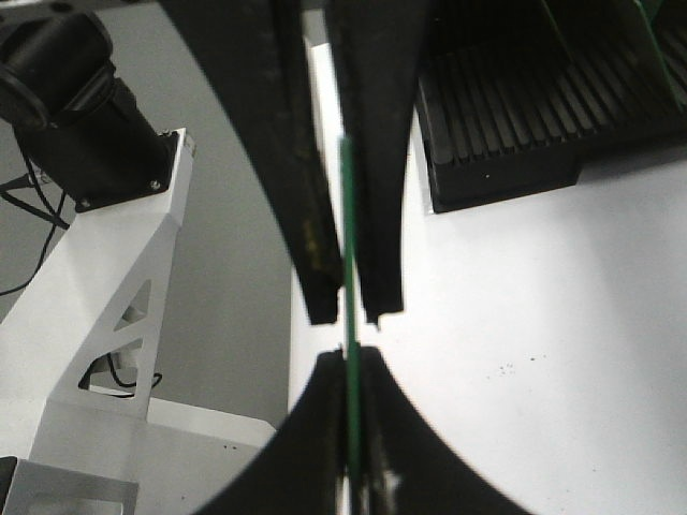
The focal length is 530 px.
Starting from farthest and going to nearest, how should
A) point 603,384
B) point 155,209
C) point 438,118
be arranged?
point 155,209 → point 438,118 → point 603,384

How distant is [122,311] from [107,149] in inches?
5.61

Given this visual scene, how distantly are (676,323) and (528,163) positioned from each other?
123 millimetres

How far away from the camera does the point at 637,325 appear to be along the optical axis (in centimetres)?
28.0

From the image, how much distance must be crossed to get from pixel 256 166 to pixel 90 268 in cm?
42.4

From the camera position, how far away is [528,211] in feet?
1.124

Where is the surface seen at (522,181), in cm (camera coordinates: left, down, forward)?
(-11.9, -4.1, 34.7)

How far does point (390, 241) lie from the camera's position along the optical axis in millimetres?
102

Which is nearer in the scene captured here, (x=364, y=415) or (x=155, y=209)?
(x=364, y=415)

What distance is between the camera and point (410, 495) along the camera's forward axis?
0.210 ft

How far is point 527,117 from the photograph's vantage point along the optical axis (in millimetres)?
346

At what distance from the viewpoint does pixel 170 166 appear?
0.482 metres

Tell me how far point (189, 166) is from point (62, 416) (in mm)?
249

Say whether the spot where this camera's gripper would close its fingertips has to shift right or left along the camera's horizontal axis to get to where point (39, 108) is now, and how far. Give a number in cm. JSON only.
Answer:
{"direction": "left", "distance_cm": 22.5}

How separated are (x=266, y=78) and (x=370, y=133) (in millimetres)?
20

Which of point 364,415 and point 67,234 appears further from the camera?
point 67,234

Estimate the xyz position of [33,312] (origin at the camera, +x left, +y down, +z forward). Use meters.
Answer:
(0.276, 0.061, 0.480)

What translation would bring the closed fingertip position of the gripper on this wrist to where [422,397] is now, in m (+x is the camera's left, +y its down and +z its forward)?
(-0.042, 0.051, 0.173)

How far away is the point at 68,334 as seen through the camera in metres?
0.466

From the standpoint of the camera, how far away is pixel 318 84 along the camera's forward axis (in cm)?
49.3

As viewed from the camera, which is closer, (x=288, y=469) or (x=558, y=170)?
(x=288, y=469)

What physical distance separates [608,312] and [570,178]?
0.096 m

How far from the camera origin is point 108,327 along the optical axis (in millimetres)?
473

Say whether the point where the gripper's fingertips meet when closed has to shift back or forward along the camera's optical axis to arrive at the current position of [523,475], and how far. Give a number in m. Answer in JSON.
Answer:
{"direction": "forward", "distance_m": 0.136}

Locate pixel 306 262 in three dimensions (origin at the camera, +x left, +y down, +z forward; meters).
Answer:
(0.007, 0.003, 0.105)

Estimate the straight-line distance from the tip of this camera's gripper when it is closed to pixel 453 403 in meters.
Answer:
0.184

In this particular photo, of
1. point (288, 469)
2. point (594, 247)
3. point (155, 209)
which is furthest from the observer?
point (155, 209)
